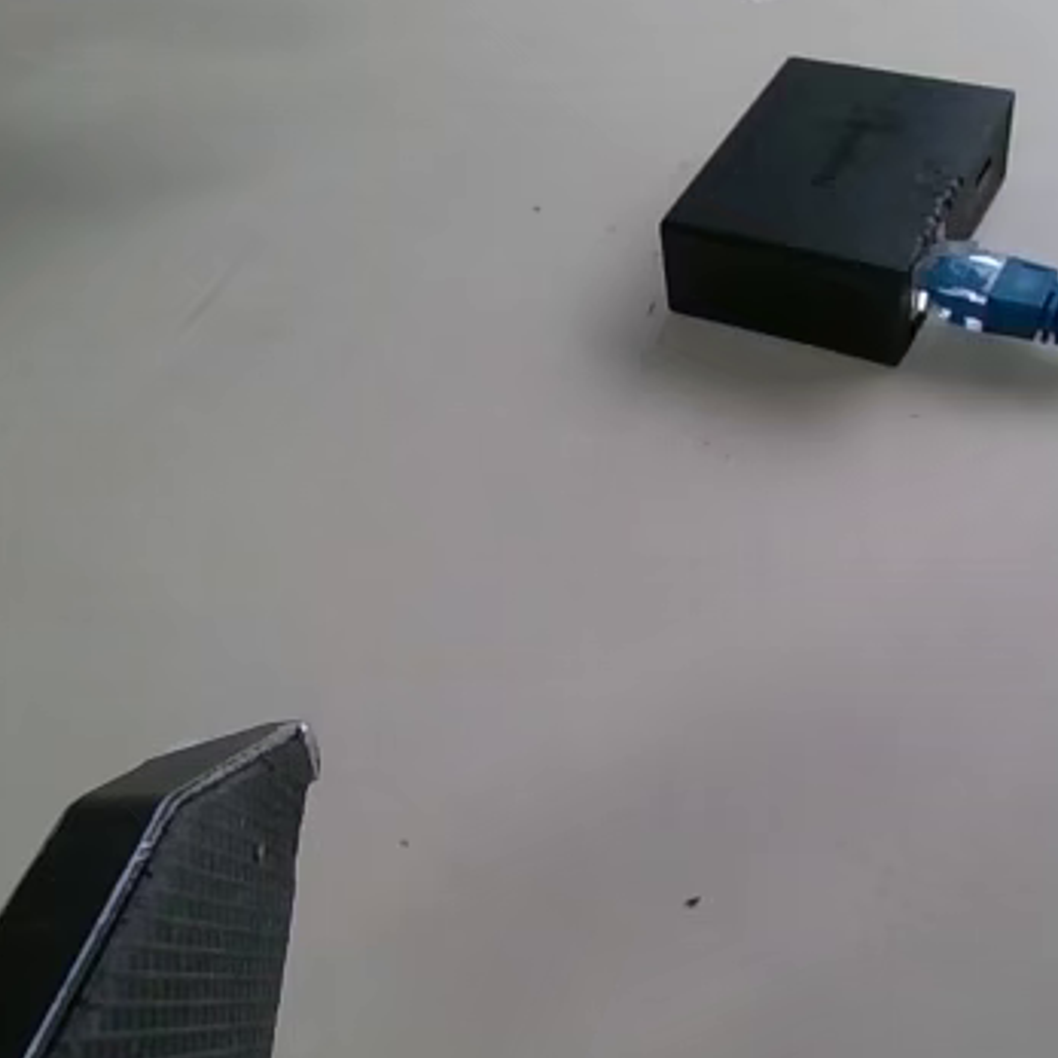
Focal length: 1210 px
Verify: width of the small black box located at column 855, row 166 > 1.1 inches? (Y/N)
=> Y
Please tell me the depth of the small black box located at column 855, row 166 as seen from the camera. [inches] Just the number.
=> 8.3
